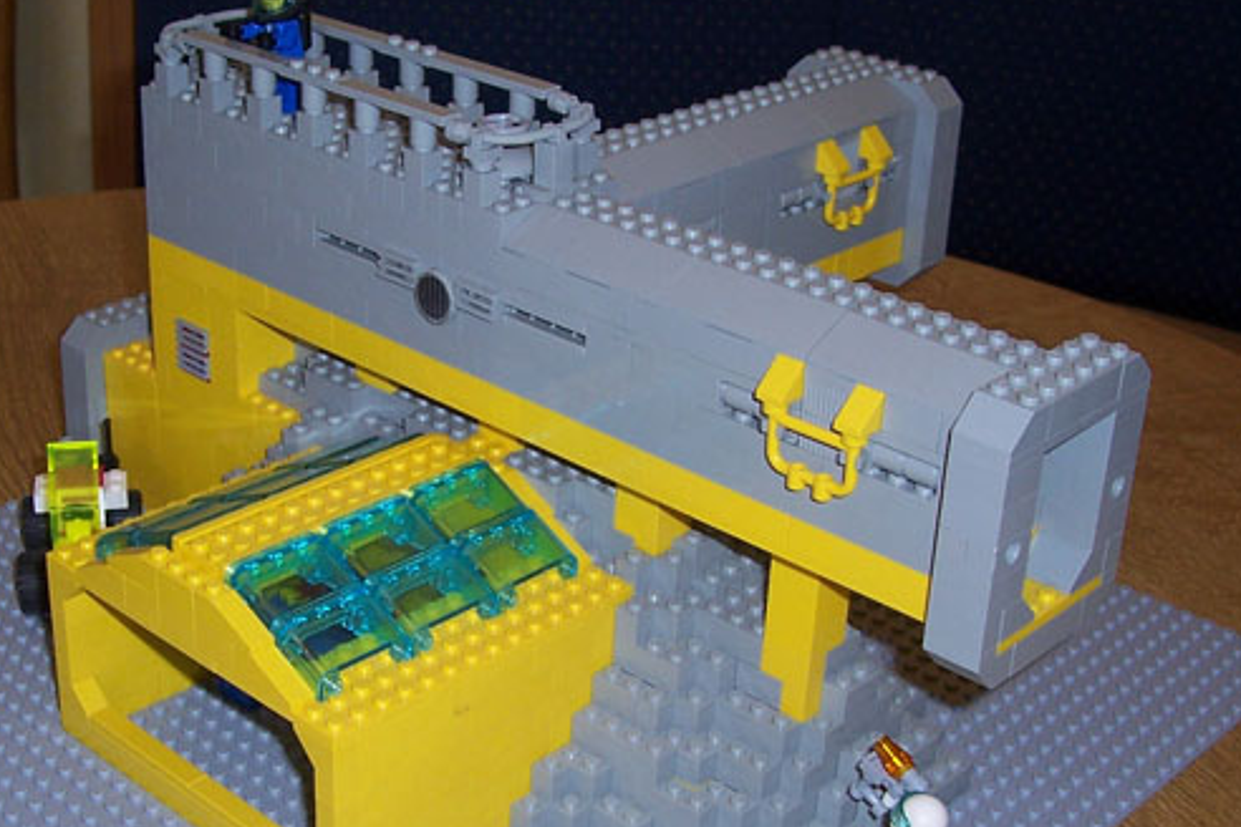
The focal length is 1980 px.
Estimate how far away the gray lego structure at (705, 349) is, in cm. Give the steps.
Edges: (163, 26), (1129, 512)
Actual span ≈ 33.7 cm
Apparent span = √((1129 − 163)² + (512 − 26)²) = 1081 px
Distance = focal length × actual span / apparent span = 1980 × 33.7 / 1081 = 61.7 cm
